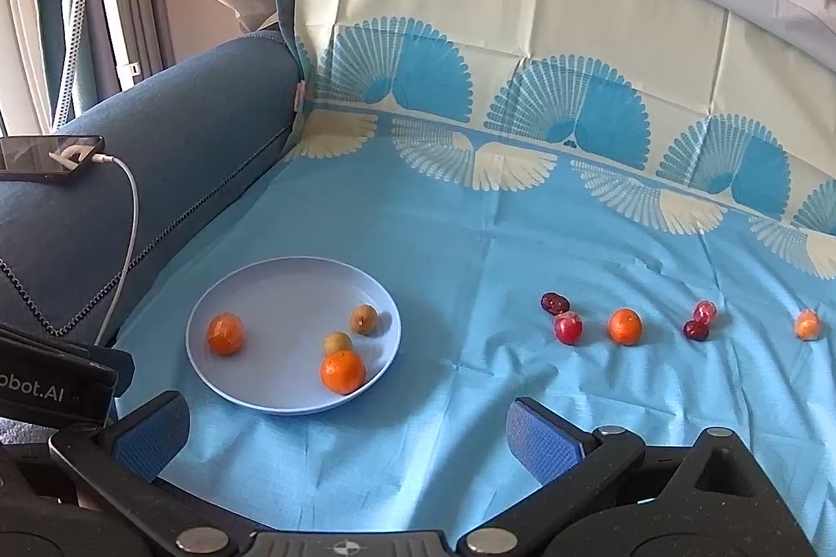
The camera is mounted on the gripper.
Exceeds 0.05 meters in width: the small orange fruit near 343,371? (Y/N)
N

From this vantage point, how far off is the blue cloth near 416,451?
Approximately 0.37 meters

